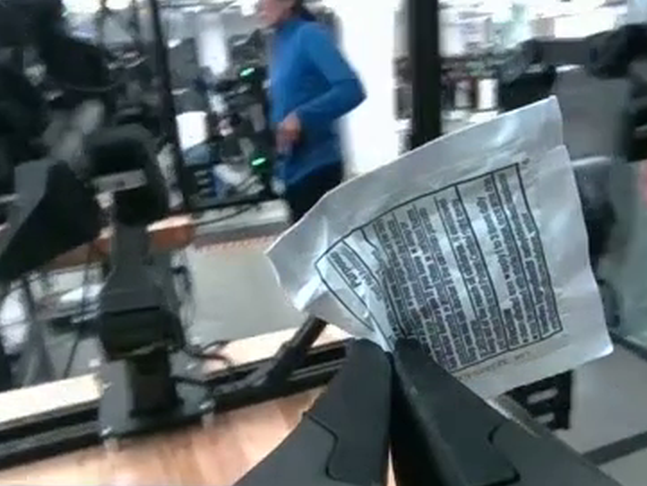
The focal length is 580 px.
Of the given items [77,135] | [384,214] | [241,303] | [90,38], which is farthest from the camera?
[241,303]

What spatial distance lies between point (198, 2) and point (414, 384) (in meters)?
4.10

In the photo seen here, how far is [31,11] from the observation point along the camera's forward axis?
15.23 inches

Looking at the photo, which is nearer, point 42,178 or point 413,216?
point 413,216

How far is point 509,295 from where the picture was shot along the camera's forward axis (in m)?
0.12

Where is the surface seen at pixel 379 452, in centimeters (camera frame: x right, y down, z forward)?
(0.6, 2.4, 6.4)

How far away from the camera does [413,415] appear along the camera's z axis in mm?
80

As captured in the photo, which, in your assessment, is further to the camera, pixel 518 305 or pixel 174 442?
pixel 174 442

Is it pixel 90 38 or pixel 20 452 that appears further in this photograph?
pixel 20 452

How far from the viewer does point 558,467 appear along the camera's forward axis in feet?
0.20

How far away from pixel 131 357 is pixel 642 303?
2.43 m

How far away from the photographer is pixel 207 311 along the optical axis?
117.47 inches

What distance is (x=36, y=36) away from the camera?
39.4cm

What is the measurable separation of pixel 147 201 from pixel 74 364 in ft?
6.74

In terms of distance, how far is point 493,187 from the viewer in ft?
0.37

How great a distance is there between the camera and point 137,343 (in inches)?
24.56

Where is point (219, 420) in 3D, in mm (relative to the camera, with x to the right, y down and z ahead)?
(-120, 205, 663)

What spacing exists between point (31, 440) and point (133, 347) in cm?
15.6

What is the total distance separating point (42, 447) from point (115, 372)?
0.446ft

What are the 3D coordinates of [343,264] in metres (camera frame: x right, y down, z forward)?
(0.004, 0.004, 0.113)

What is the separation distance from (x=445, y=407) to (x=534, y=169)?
0.06 meters

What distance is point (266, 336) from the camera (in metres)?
0.83

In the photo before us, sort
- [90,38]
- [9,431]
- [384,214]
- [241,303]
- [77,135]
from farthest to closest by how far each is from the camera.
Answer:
[241,303] → [9,431] → [90,38] → [77,135] → [384,214]
